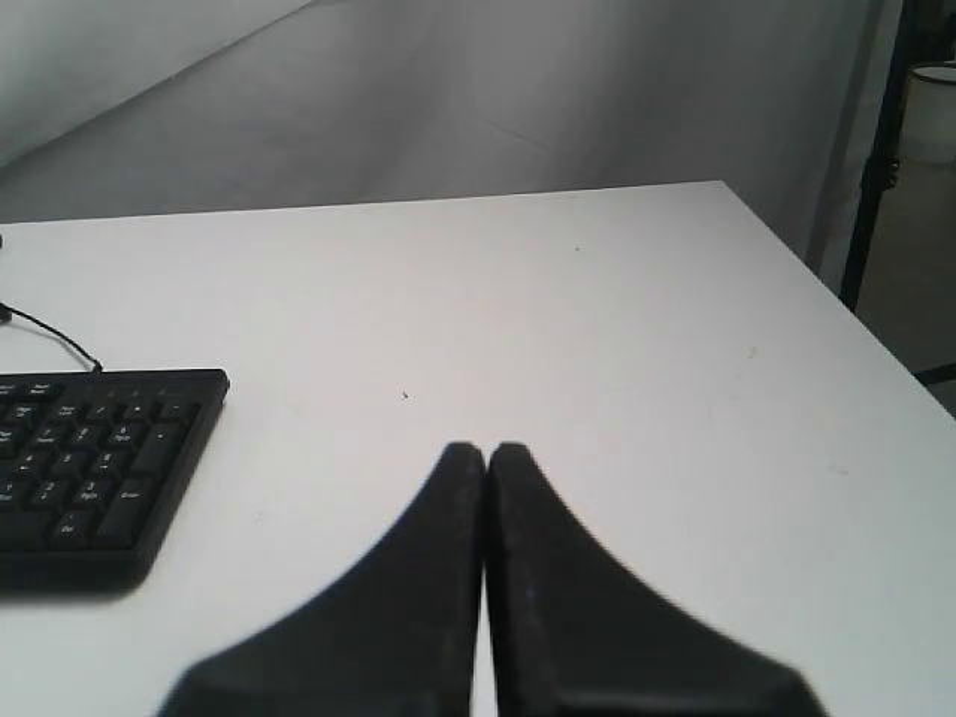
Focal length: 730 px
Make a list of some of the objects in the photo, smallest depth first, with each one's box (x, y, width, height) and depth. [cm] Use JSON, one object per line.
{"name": "black keyboard", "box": [0, 370, 229, 222], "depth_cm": 35.0}
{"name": "white bucket", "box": [901, 63, 55, 101], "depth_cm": 236.3}

